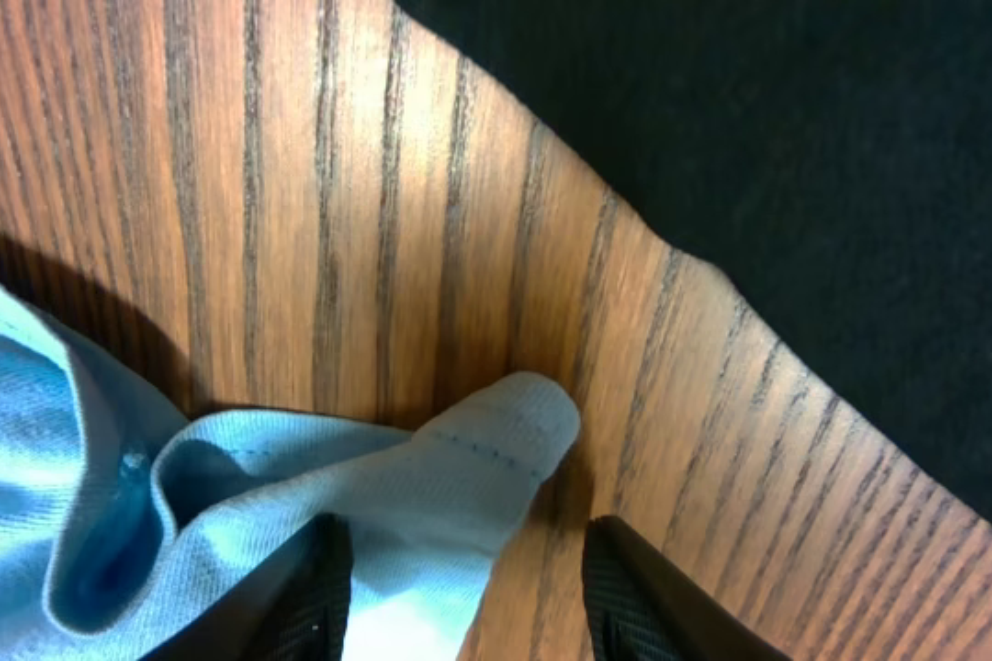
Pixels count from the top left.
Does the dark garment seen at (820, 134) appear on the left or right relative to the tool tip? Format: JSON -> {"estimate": "right"}
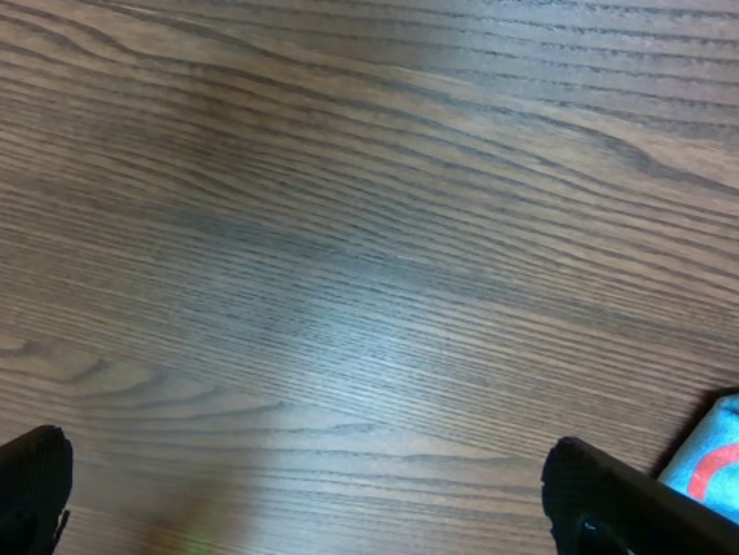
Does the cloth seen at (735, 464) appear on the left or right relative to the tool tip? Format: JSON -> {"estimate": "right"}
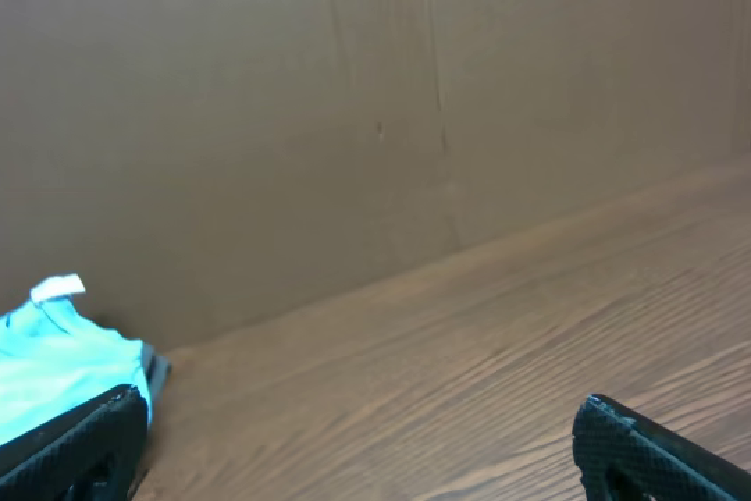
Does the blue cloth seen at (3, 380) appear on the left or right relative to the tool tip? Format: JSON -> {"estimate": "left"}
